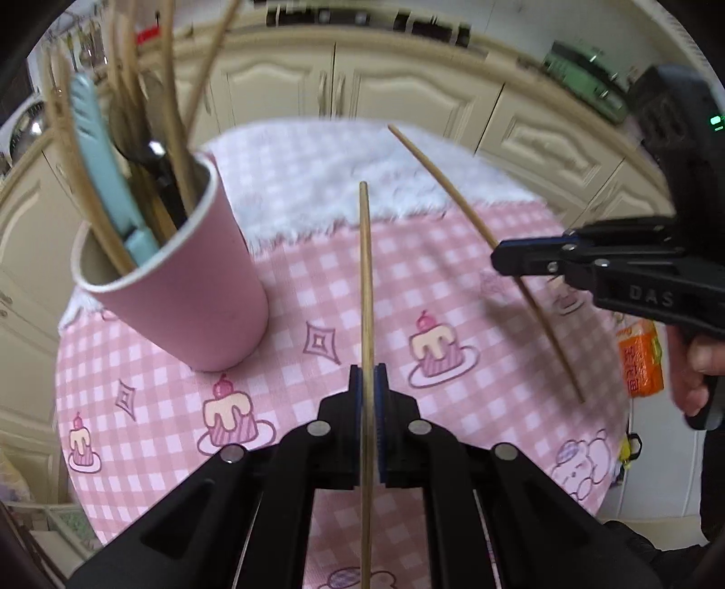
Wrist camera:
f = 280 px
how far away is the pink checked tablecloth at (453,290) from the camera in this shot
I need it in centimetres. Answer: 20.5 cm
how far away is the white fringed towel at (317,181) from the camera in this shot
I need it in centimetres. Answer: 24.1 cm
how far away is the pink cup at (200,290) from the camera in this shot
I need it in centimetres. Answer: 9.7 cm
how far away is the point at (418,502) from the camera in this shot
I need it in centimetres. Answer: 13.5 cm
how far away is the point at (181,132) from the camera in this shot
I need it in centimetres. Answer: 9.0 cm
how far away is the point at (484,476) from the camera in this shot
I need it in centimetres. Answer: 6.3 cm
